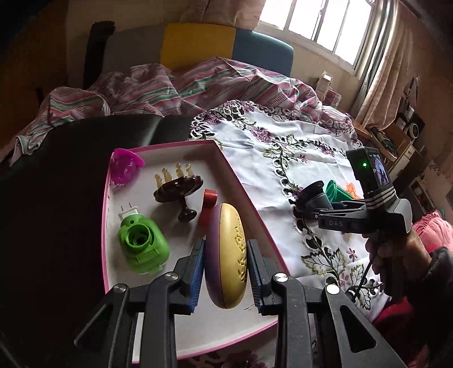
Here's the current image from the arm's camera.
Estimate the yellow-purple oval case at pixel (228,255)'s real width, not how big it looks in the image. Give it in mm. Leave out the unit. 26
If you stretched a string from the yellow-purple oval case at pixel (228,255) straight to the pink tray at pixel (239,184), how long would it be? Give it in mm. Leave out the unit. 160
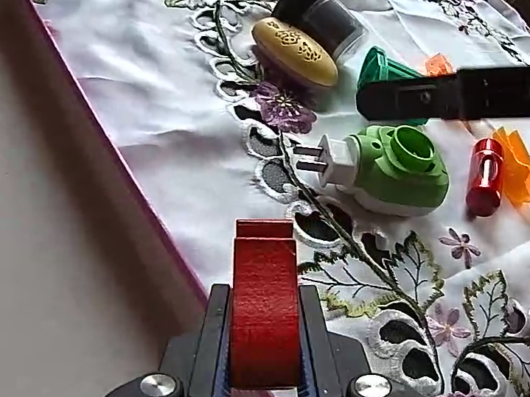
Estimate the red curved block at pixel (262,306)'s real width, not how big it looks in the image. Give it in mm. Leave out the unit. 16
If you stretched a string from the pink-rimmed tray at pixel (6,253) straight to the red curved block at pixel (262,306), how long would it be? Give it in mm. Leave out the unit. 122
